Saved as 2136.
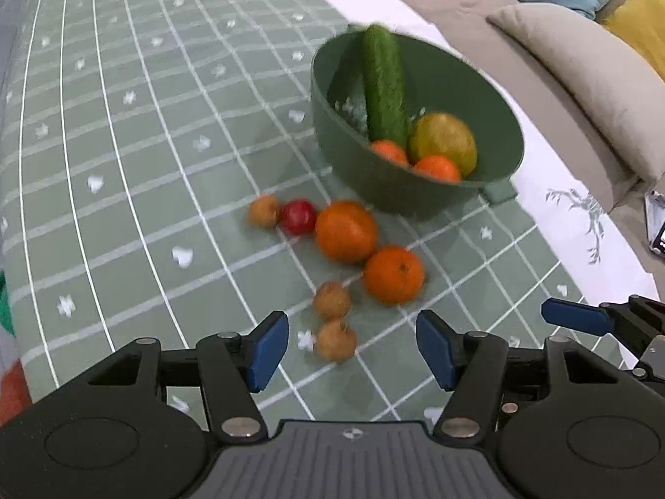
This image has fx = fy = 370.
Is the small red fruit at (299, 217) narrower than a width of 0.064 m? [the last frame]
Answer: yes
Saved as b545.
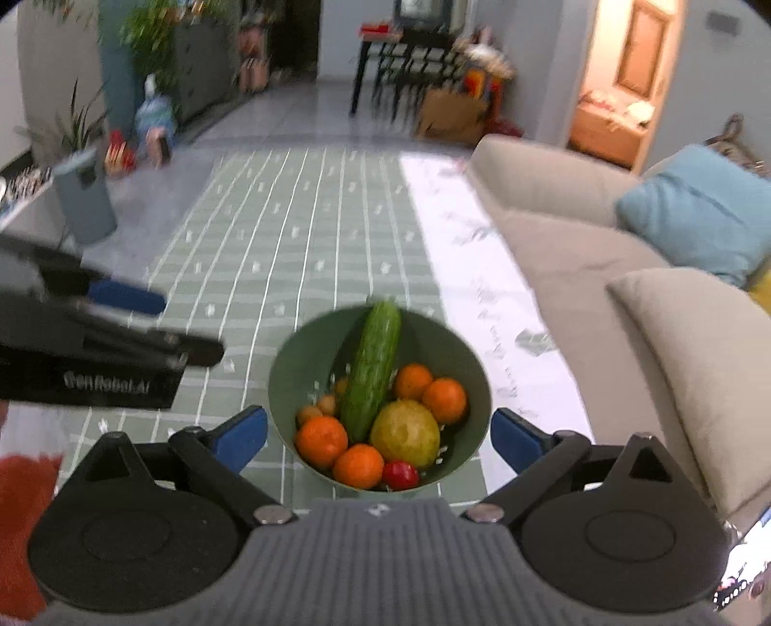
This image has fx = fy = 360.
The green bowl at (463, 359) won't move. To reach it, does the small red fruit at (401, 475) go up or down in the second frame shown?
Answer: up
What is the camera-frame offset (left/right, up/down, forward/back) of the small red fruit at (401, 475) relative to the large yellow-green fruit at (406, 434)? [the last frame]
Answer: left: 0.00 m; down: 0.03 m; back: 0.02 m
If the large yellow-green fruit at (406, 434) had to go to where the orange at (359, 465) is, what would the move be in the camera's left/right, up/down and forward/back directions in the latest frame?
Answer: left: 0.04 m; down: 0.02 m; back: 0.02 m
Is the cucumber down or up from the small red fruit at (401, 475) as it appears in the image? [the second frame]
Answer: up
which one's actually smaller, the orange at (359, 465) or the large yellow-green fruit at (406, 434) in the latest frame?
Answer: the orange
